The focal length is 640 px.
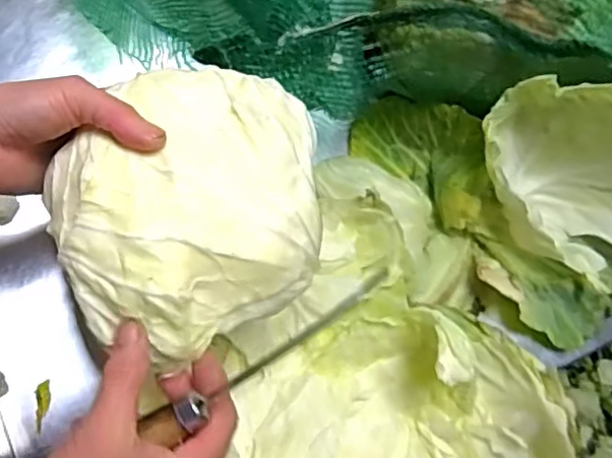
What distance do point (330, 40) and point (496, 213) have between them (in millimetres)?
190

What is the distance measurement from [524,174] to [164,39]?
0.994 feet

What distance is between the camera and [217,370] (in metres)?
0.346

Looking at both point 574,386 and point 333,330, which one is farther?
point 574,386

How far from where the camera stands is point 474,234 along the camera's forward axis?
1.738 ft

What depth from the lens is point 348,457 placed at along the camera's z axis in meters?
0.481

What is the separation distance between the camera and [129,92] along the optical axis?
358mm

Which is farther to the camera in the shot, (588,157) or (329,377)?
(588,157)

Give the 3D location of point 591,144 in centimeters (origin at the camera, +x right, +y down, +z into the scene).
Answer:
(20.8, -6.6, 52.7)

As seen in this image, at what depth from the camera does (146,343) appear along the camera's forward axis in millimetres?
328

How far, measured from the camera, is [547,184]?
55.4 cm

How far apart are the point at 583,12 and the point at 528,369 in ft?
0.807

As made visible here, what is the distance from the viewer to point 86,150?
0.347 meters

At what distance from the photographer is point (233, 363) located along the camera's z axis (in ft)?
1.523

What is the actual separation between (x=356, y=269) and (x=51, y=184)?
0.233 m

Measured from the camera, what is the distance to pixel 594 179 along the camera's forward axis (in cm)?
54.7

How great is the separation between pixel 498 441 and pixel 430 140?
22.9 centimetres

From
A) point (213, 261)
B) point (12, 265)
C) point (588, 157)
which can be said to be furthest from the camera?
point (588, 157)

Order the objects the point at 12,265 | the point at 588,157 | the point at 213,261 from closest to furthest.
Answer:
1. the point at 213,261
2. the point at 12,265
3. the point at 588,157

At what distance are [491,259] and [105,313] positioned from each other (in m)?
0.313

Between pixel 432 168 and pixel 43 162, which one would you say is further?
pixel 432 168

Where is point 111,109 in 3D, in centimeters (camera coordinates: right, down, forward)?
(-10.6, -6.5, 33.4)

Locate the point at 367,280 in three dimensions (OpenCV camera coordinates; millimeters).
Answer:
(42, 36, 499)
